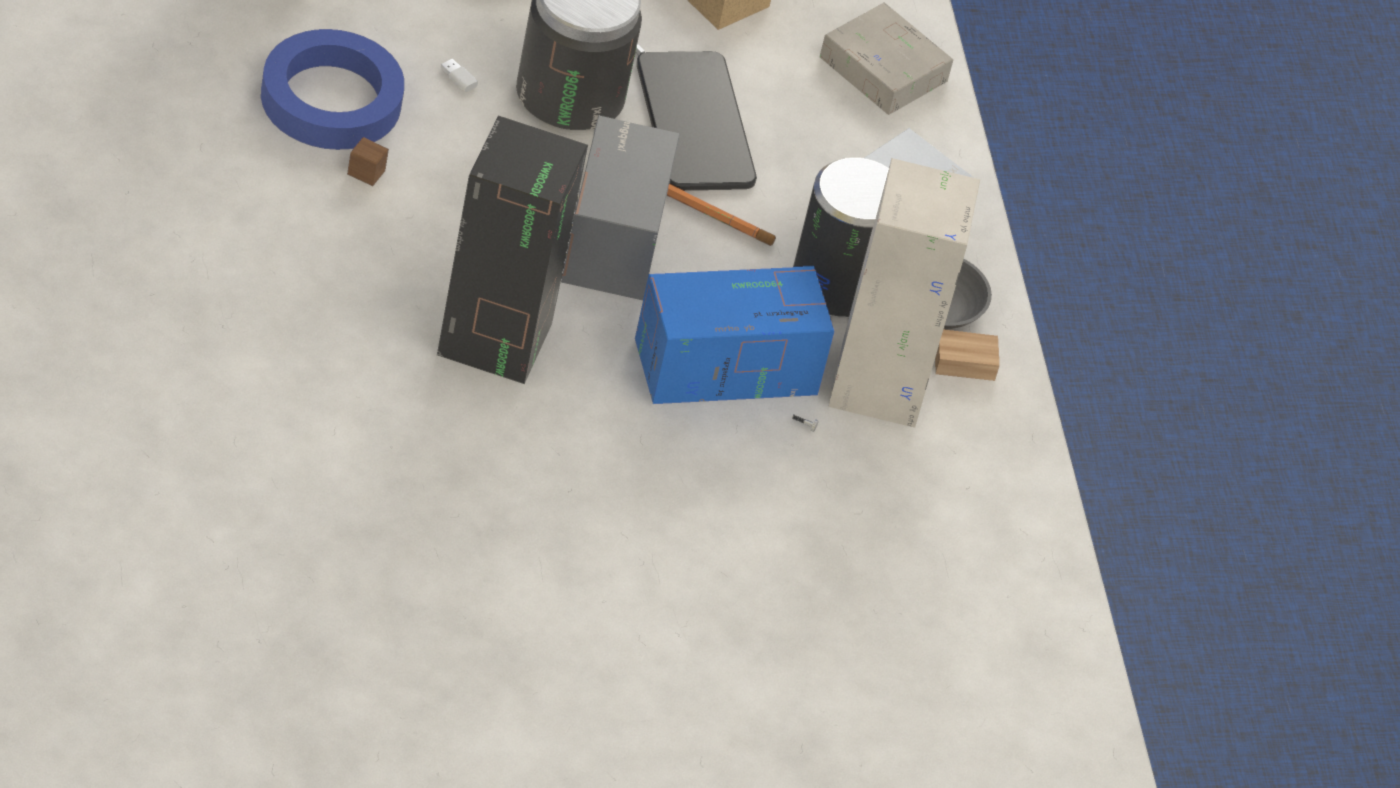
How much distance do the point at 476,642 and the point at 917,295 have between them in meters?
0.426

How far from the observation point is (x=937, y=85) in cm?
405.2

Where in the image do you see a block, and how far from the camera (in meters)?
[967, 355], 3.828 meters

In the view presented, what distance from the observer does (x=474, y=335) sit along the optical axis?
3.735m

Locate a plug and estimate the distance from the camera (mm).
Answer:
[459, 75], 3963 mm

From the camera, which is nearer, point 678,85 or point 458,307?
point 458,307

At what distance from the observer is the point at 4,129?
12.635 feet

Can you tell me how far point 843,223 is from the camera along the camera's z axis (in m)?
3.781

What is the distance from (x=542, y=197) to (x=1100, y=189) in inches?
67.77

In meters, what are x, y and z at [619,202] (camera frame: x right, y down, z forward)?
(-0.062, -0.147, 3.796)

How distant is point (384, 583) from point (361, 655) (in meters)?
0.071

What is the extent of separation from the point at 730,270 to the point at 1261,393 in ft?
4.682

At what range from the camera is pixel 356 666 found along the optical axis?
11.628 feet

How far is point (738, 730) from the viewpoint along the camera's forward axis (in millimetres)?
3561

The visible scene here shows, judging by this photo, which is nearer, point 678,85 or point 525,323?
point 525,323

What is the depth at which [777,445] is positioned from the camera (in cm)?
375.6

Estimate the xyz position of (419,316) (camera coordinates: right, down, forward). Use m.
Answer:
(-0.215, -0.059, 3.787)

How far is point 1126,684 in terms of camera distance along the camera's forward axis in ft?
11.975
